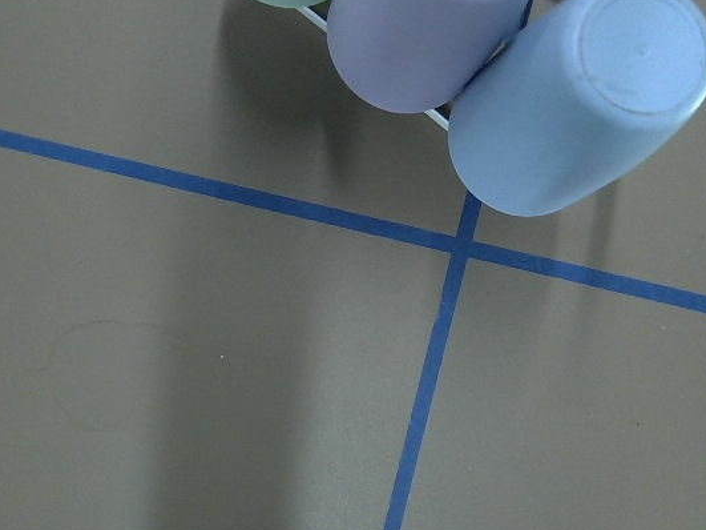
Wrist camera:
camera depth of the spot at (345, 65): 0.29 metres.
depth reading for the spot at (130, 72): 0.36 metres.
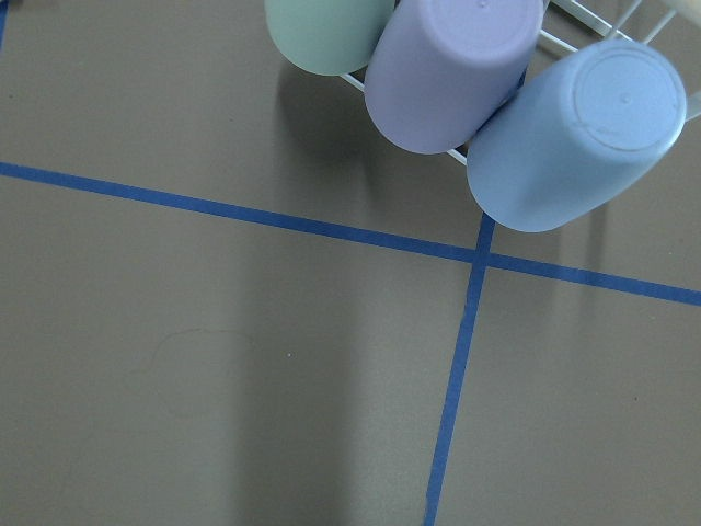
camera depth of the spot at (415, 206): 0.37 metres.
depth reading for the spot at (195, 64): 0.38 metres.
